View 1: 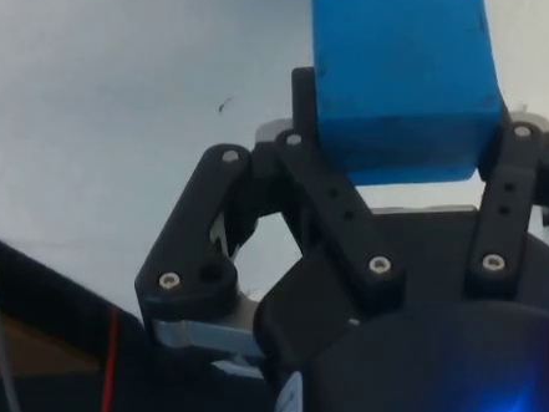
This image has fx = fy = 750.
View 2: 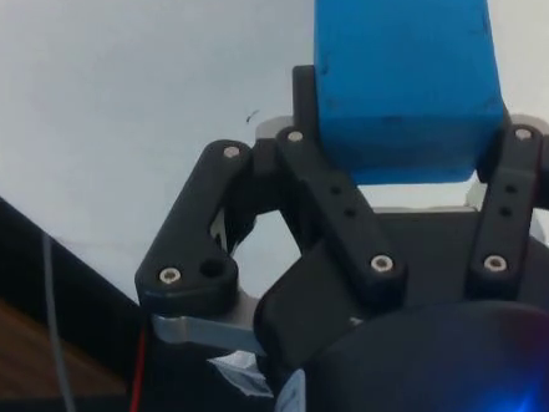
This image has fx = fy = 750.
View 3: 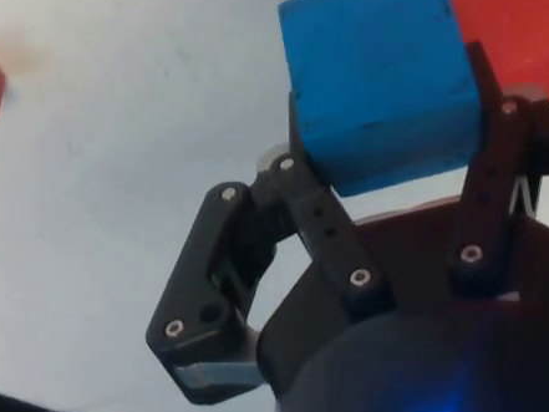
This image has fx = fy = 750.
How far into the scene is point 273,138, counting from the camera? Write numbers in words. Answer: forty-six centimetres
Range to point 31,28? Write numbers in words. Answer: thirty-eight centimetres
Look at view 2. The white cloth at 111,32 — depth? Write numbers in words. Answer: forty-three centimetres
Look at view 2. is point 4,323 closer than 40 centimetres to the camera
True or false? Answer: false
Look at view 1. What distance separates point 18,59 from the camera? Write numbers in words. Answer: thirty-six centimetres
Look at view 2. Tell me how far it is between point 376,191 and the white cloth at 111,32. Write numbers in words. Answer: twenty-three centimetres
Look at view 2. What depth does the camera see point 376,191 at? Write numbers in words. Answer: fifty-six centimetres
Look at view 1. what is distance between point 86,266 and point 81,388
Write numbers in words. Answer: fifty centimetres
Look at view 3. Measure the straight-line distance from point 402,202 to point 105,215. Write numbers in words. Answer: twenty centimetres
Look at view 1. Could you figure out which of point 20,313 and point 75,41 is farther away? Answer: point 20,313
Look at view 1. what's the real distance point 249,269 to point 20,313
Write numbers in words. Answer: forty-one centimetres
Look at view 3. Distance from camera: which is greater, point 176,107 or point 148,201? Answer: point 148,201
